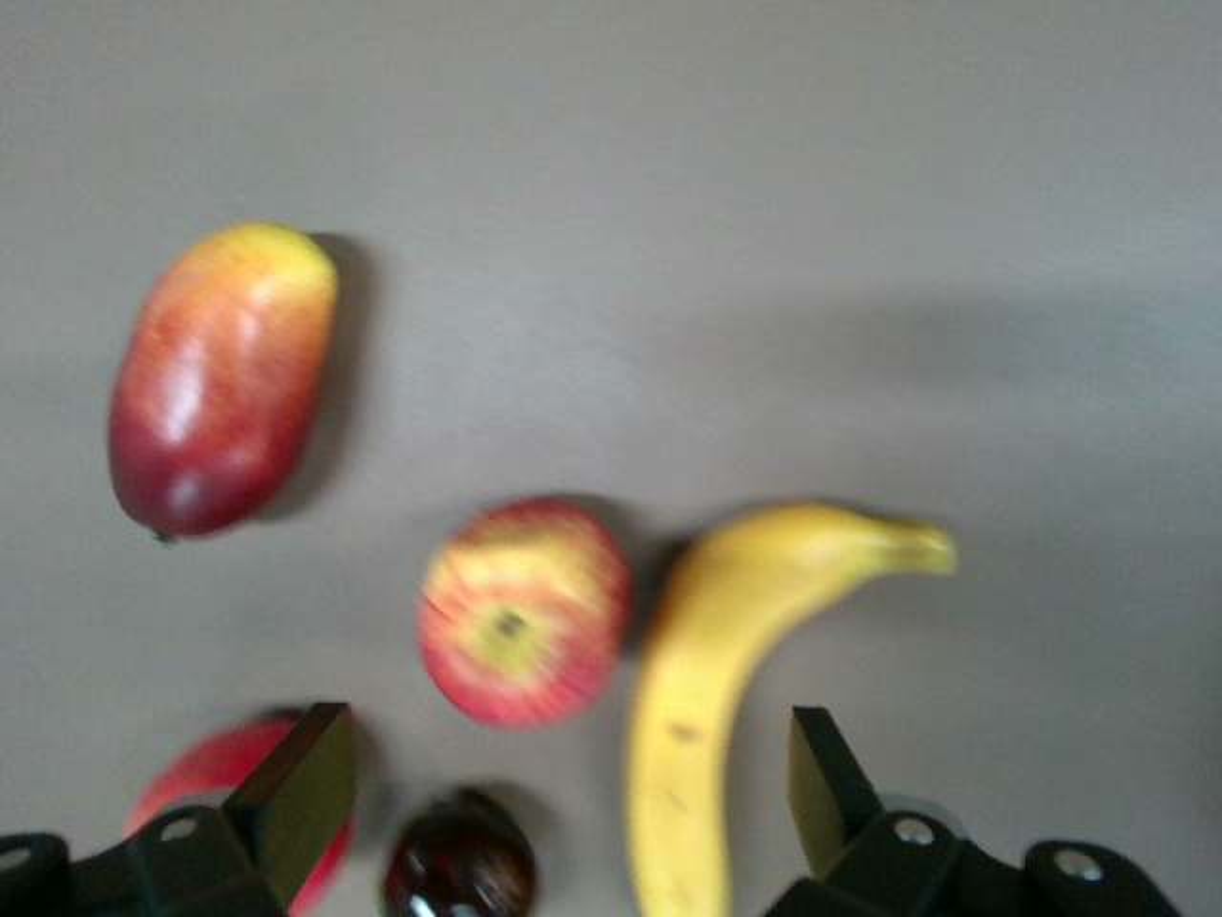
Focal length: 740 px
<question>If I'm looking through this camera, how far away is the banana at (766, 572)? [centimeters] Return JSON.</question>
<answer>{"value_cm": 24.8}</answer>
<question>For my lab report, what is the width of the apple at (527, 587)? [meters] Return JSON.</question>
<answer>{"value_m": 0.068}</answer>
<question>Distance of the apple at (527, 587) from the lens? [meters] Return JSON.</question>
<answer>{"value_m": 0.232}</answer>
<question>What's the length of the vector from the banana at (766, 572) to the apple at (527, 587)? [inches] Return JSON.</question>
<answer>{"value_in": 3.1}</answer>
